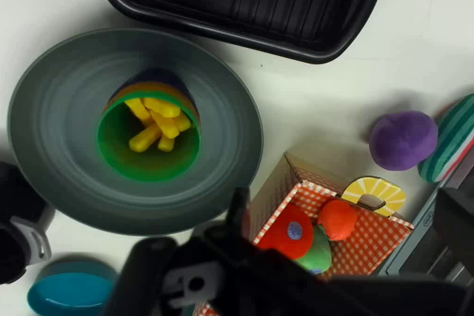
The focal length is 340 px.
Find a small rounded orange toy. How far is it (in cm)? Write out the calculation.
Pixel: (337, 219)
Opposite edges: (318, 214), (354, 226)
Size in the image = sqrt((354 - 318)**2 + (226 - 214)**2) = 38 px
True size ~ 5.1 cm
Distance = focal length * true size / size in the image = 340 * 5.1 / 38 = 45.6 cm
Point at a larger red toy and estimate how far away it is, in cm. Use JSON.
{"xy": [288, 230], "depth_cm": 41.9}
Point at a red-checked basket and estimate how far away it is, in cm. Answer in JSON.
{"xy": [372, 240], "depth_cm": 45.6}
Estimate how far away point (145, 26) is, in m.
0.332
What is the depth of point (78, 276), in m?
0.479
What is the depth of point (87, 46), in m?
0.316
